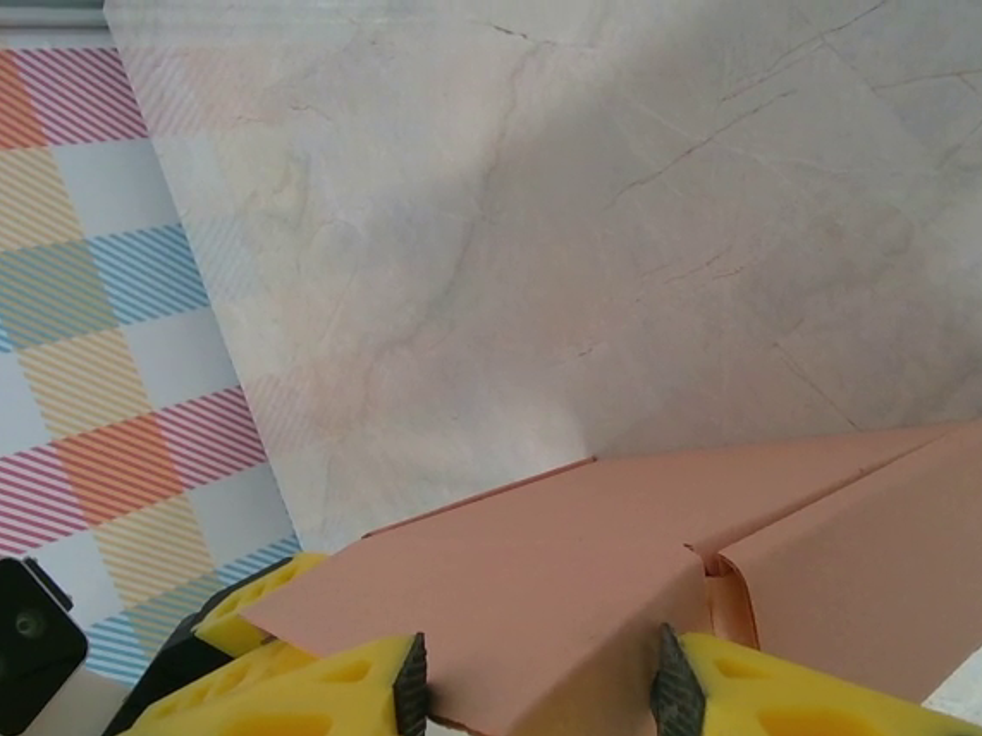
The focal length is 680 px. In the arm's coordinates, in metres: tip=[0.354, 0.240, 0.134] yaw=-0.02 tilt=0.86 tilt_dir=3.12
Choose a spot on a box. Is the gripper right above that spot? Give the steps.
Box: pixel (644, 533)
Going straight down, the gripper lands at: (549, 665)
Gap right in the picture ~ -0.017 m, after correcting for the viewing angle (in raw pixels, the point is right of the landing spot)
Gap up in the picture ~ -0.006 m, after correcting for the viewing angle (in raw pixels, the point is above the landing spot)
Picture right, in the arm's axes = (cos(yaw), sin(yaw)) = (cos(-0.02), sin(-0.02)) = (1.000, -0.020)
Picture up, in the arm's axes = (-sin(yaw), cos(yaw)) = (0.020, 1.000)
Move = gap right * picture right + gap up * picture up = -0.017 * (1.000, -0.020) + (-0.006) * (0.020, 1.000) = (-0.017, -0.006) m
New position = tip + move = (0.354, 0.240) + (-0.017, -0.006) = (0.337, 0.234) m
Distance to move = sqrt((-0.017)**2 + (-0.006)**2) = 0.018 m
Lined up (within 0.02 m)? 0.018 < 0.02, so yes
